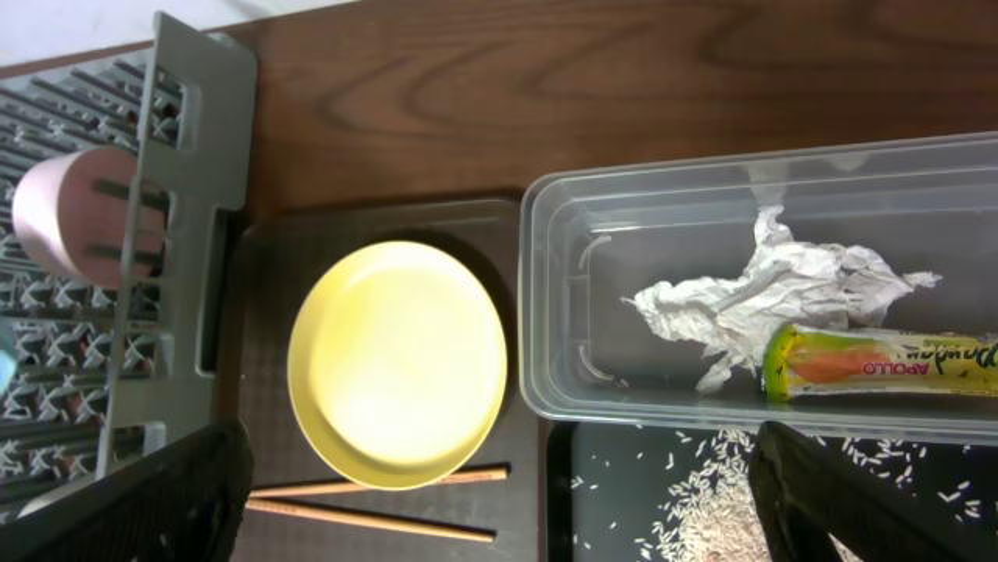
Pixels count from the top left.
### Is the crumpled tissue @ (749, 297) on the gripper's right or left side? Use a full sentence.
From the hand's current position, the crumpled tissue @ (749, 297) is to the right.

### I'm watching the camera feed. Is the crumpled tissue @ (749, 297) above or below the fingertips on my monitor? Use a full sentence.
In the photo, the crumpled tissue @ (749, 297) is above the fingertips.

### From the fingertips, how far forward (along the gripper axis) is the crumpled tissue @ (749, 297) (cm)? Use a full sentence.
Moving straight along its axis, the tool tip reaches the level of the crumpled tissue @ (749, 297) after 20.3 cm.

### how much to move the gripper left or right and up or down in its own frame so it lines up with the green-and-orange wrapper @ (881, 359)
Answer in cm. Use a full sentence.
Aligning the claw with the green-and-orange wrapper @ (881, 359) in the tool frame takes 21.4 cm right and 8.5 cm down.

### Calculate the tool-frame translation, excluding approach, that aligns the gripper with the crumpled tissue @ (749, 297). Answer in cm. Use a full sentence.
In the gripper's frame, pointing the fingers straight at the crumpled tissue @ (749, 297) calls for a shift of 15.3 cm right and 6.6 cm down.

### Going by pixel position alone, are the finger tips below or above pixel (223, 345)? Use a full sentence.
In the 2D image, the finger tips are below pixel (223, 345).

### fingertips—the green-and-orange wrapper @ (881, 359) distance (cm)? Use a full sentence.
The green-and-orange wrapper @ (881, 359) is located 28.3 cm from the end effector's fingertips.

